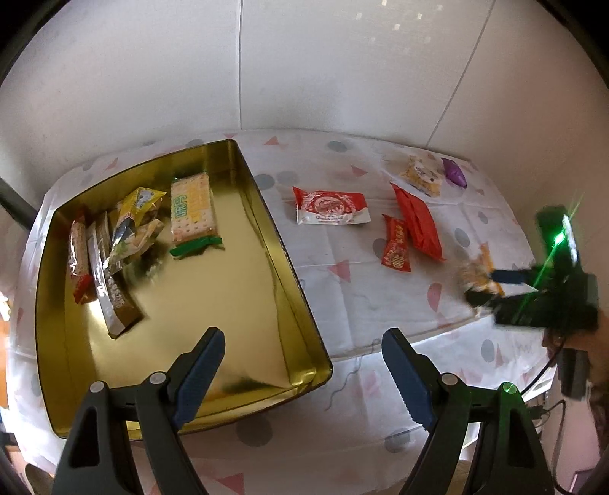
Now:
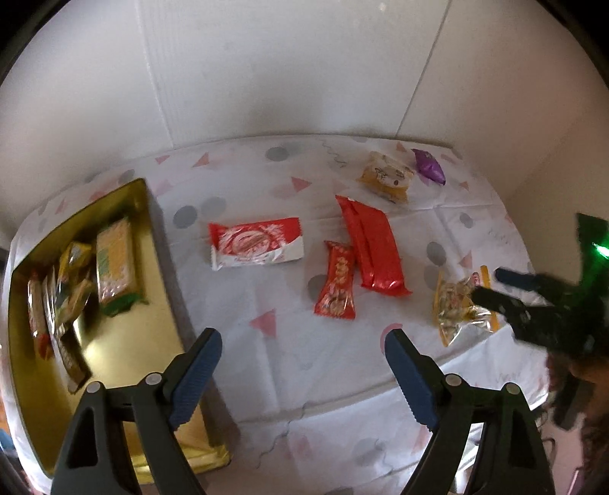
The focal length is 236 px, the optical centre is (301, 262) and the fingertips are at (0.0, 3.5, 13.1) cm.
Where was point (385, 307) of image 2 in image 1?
[430, 269]
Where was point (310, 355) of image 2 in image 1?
[378, 299]
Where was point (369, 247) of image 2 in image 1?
[418, 222]
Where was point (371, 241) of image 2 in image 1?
[419, 218]
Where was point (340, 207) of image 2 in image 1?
[394, 191]
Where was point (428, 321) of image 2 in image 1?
[459, 286]
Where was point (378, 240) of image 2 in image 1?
[423, 219]
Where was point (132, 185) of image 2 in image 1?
[219, 143]
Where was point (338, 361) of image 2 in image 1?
[399, 305]
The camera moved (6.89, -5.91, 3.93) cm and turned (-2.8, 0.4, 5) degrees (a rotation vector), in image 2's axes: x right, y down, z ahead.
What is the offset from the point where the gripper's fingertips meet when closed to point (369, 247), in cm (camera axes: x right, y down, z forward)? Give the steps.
Same point in image 1: (418, 222)
Lens distortion: too large to triangulate
Depth ≈ 21.3 cm
Right of the camera ≈ 6.4 cm
Down from the camera ≈ -1.3 cm
Offset = (right, down, depth) − fingertips = (6.4, -1.3, 21.3) − (0.0, 3.5, 13.1) = (6.4, -4.8, 8.2) cm
Between the fingers? no
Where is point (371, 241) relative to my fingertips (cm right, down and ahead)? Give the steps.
Same point in image 1: (419, 218)
Lens distortion: too large to triangulate
Depth ≈ 21.6 cm
Right of the camera ≈ 6.7 cm
Down from the camera ≈ -1.9 cm
Offset = (right, down, depth) − fingertips = (6.7, -1.9, 21.6) − (0.0, 3.5, 13.1) = (6.7, -5.4, 8.5) cm
Between the fingers? no
